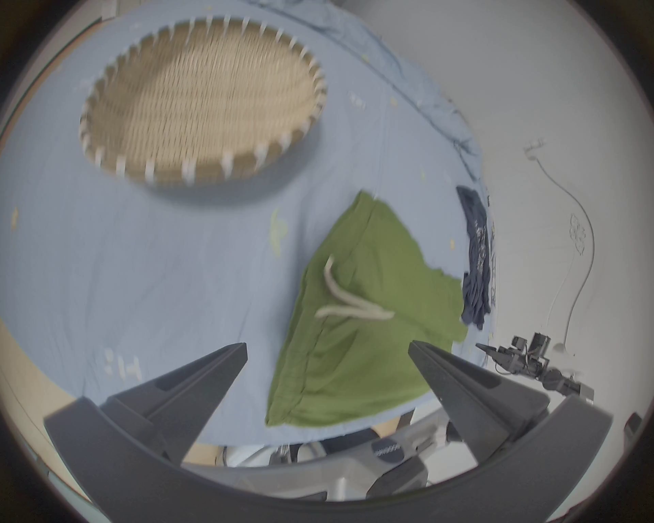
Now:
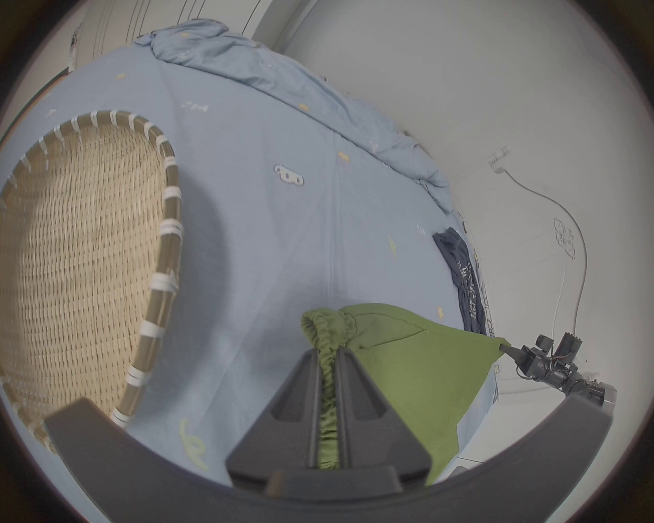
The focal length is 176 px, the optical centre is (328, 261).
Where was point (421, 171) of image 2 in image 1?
[456, 134]
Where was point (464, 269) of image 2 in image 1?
[479, 229]
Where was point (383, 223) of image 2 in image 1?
[417, 155]
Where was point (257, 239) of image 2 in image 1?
[338, 127]
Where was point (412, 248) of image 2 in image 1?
[437, 183]
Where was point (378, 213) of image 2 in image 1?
[415, 147]
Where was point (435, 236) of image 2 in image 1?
[459, 188]
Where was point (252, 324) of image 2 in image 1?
[332, 168]
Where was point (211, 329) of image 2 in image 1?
[308, 161]
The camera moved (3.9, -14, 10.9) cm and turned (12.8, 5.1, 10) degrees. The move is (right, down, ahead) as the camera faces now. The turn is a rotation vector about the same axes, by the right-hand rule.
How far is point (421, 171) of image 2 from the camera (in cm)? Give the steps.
In image 1: (456, 134)
Lens distortion: too large to triangulate
Depth ≈ 63.0 cm
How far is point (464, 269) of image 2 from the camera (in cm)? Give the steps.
In image 1: (479, 229)
Lens distortion: too large to triangulate
Depth ≈ 63.2 cm
